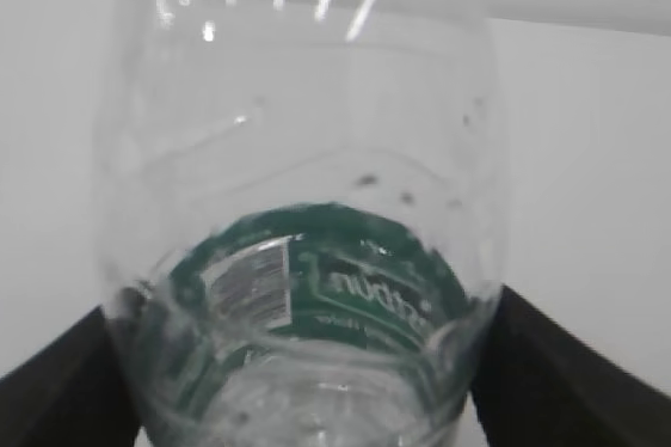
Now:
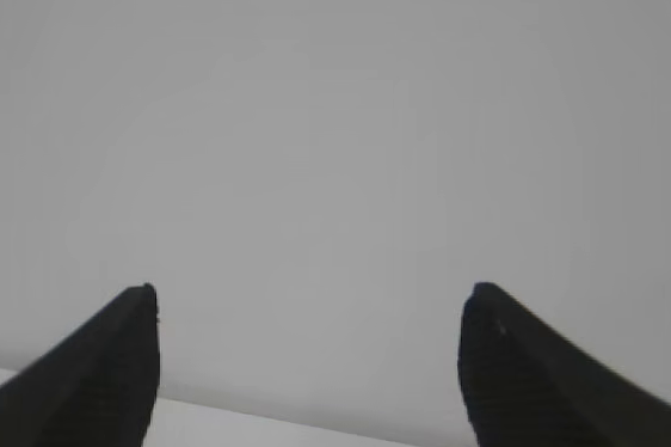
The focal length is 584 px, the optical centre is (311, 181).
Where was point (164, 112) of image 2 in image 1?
out of view
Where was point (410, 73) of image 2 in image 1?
out of view
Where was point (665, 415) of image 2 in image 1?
on the gripper
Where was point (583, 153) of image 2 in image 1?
out of view
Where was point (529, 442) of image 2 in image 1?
on the gripper
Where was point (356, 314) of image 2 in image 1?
out of view
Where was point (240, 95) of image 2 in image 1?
out of view
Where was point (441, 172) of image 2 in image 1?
out of view
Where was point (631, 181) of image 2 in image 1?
out of view
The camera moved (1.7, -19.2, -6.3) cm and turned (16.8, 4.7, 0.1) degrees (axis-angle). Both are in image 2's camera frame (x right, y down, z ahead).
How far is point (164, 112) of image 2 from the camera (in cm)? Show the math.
Same point in image 1: out of view, so can't triangulate
Depth: about 42.1 cm
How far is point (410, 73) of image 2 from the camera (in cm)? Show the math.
Same point in image 1: out of view, so can't triangulate
Depth: about 37.4 cm
